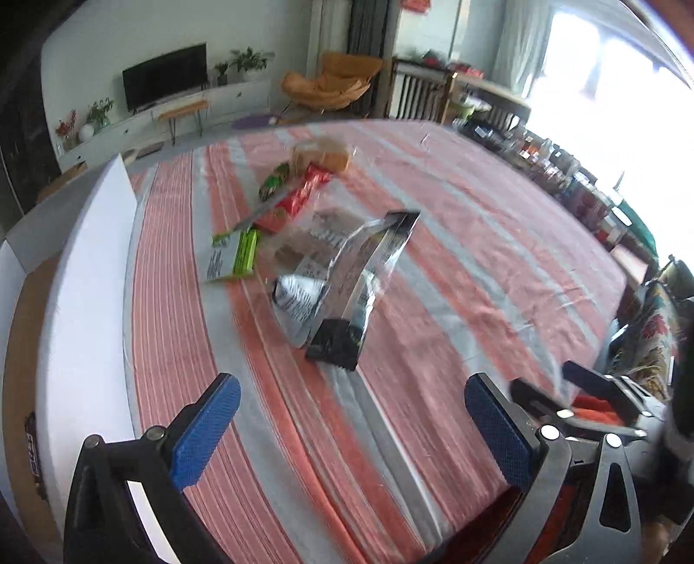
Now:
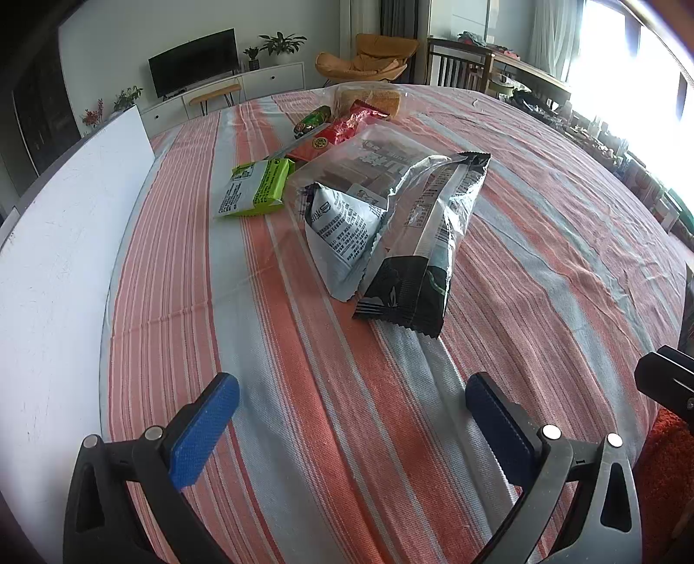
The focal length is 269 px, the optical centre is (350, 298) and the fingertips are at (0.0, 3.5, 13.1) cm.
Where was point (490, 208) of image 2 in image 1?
[411, 264]
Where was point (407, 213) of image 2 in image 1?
[340, 282]
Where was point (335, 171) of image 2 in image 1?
[291, 244]
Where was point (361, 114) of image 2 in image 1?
[314, 181]
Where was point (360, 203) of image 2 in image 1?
[307, 281]
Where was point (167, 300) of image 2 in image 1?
[176, 347]
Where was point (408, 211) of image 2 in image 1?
[341, 280]
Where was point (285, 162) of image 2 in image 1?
[253, 235]
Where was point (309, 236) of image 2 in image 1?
[274, 306]
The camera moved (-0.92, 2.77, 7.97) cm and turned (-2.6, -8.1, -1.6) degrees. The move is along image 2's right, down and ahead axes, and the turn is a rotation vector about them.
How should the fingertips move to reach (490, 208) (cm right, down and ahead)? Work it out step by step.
Match in image 1: (411, 264)
Lens distortion: too large to triangulate
Estimated depth ≈ 18.9 cm
Right of the camera ≈ 11.5 cm
Down from the camera ≈ -7.4 cm
From the fingertips = (right, down, depth) − fingertips = (11.5, -7.4, 18.9) − (0.0, 3.5, 13.1) = (11.5, -10.9, 5.8) cm
Between the fingers? no
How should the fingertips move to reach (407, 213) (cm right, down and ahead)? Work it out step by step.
Match in image 1: (340, 282)
Lens distortion: too large to triangulate
Estimated depth ≈ 15.7 cm
Right of the camera ≈ 3.5 cm
Down from the camera ≈ -5.3 cm
From the fingertips = (right, down, depth) − fingertips = (3.5, -5.3, 15.7) − (0.0, 3.5, 13.1) = (3.5, -8.8, 2.6) cm
Between the fingers? no
